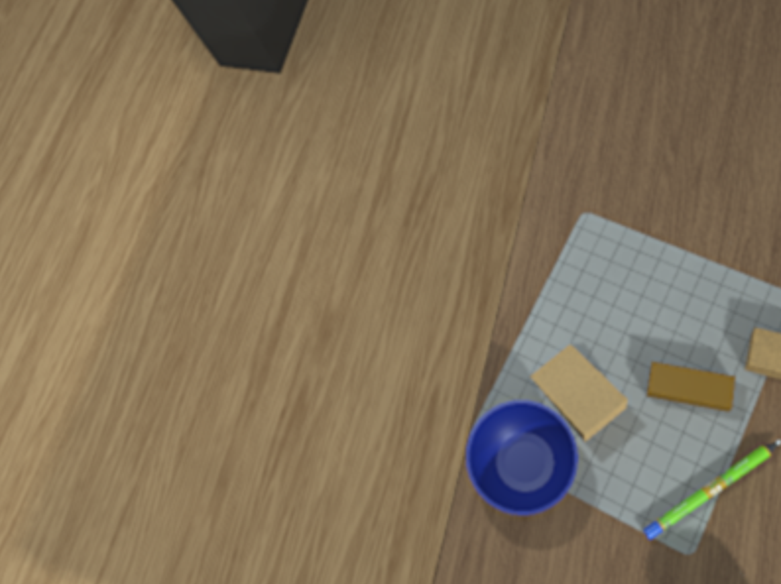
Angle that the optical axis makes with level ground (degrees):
66
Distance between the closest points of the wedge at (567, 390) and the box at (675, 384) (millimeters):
22
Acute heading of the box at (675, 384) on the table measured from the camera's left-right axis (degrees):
15
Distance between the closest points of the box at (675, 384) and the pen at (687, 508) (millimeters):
39
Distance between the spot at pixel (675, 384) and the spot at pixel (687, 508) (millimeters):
108
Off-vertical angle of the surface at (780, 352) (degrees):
90
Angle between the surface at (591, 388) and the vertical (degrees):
64
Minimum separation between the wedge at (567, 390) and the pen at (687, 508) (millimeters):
90
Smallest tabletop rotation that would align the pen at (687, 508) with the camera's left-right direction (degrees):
31
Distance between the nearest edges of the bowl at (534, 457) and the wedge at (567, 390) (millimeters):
7
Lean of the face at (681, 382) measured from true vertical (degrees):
90
